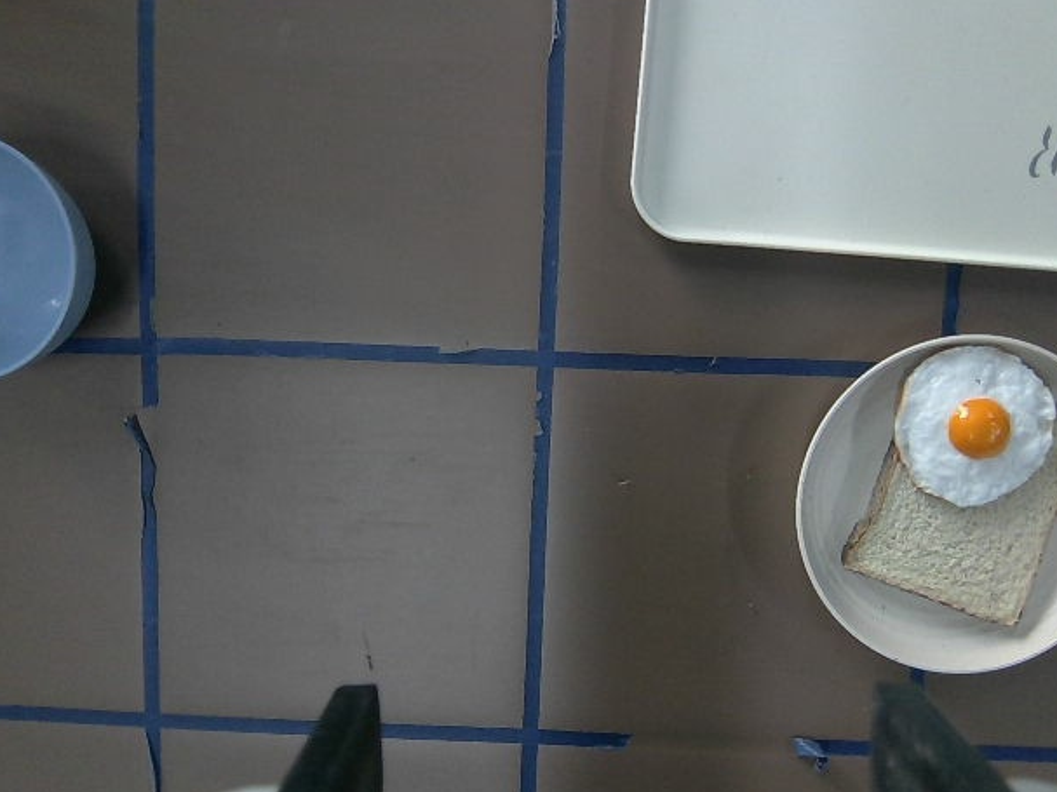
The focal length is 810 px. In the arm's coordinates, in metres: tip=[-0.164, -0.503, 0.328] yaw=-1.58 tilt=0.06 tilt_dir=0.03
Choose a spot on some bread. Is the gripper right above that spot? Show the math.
Bread: at (967, 559)
Going straight down, the gripper lands at: (583, 480)
Offset right in the image ≈ 0.225 m
Offset up in the image ≈ -0.048 m
Image right, in the arm's axes = (cos(yaw), sin(yaw)) = (cos(-1.58), sin(-1.58)) = (-0.009, -1.000)
Image up, in the arm's axes = (-sin(yaw), cos(yaw)) = (1.000, -0.009)
Move = offset right × image right + offset up × image up = 0.225 × (-0.009, -1.000) + (-0.048) × (1.000, -0.009) = (-0.050, -0.225) m
Goal = tip + move = (-0.164, -0.503) + (-0.050, -0.225) = (-0.214, -0.728) m
Distance to move = √((-0.050)² + (-0.225)²) = 0.230 m
Lined up (within 0.02 m)? 0.230 ≥ 0.02, so no
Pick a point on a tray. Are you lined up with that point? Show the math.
Tray: at (902, 126)
Going straight down, the gripper lands at: (583, 480)
Offset right in the image ≈ 0.190 m
Offset up in the image ≈ 0.207 m
Image right, in the arm's axes = (cos(yaw), sin(yaw)) = (cos(-1.58), sin(-1.58)) = (-0.009, -1.000)
Image up, in the arm's axes = (-sin(yaw), cos(yaw)) = (1.000, -0.009)
Move = offset right × image right + offset up × image up = 0.190 × (-0.009, -1.000) + 0.207 × (1.000, -0.009) = (0.205, -0.192) m
Goal = tip + move = (-0.164, -0.503) + (0.205, -0.192) = (0.041, -0.695) m
Distance to move = √(0.205² + (-0.192)²) = 0.281 m
Lined up (within 0.02 m)? 0.281 ≥ 0.02, so no
